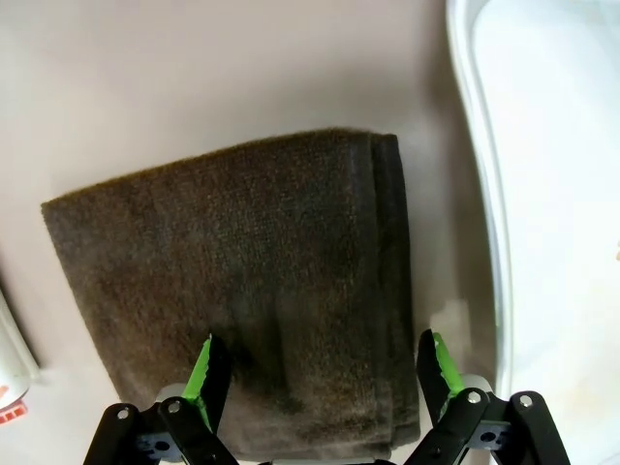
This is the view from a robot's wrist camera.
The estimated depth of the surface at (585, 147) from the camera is 11.7 cm.
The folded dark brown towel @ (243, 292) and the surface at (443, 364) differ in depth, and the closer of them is the surface at (443, 364).
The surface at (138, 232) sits 13.9 cm from the camera.
